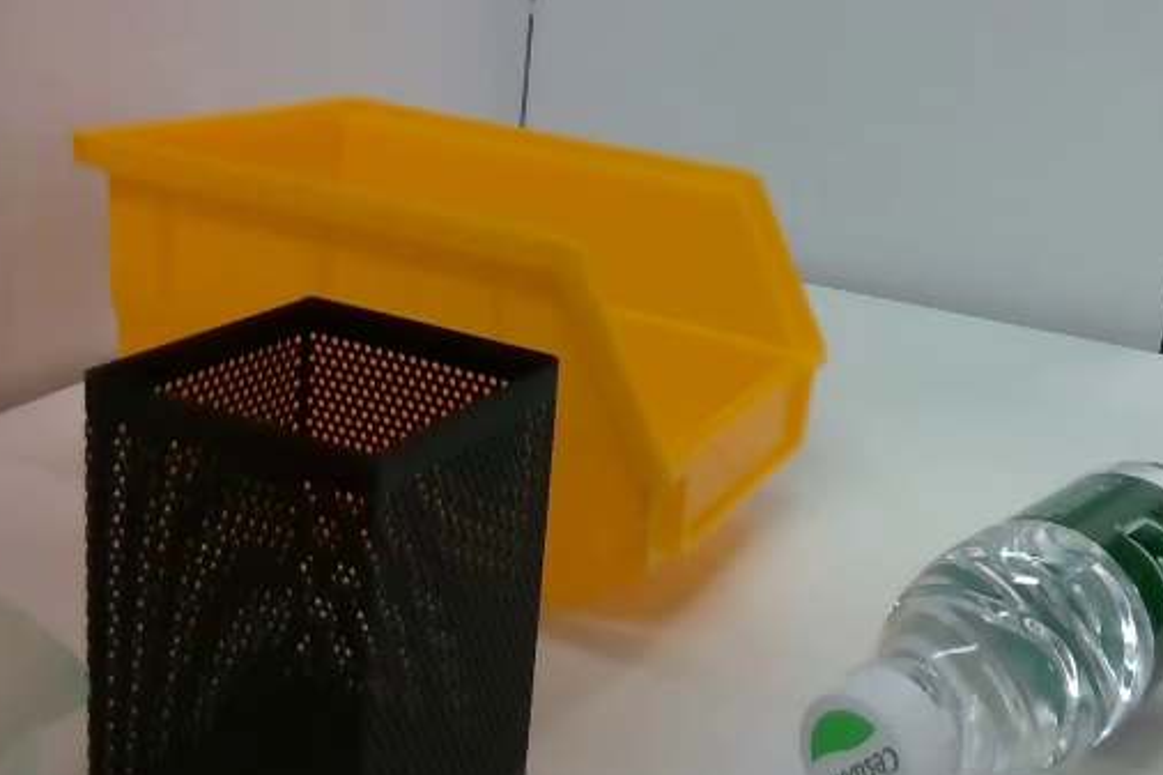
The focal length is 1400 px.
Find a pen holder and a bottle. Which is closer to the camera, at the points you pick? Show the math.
Pen holder: pixel (318, 477), depth: about 26.1 cm
Bottle: pixel (1028, 642), depth: about 34.5 cm
Comparison: 26.1 < 34.5
Closer to the camera: pen holder
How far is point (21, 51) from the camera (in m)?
0.516
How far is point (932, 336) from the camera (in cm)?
74.8
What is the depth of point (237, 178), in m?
0.419
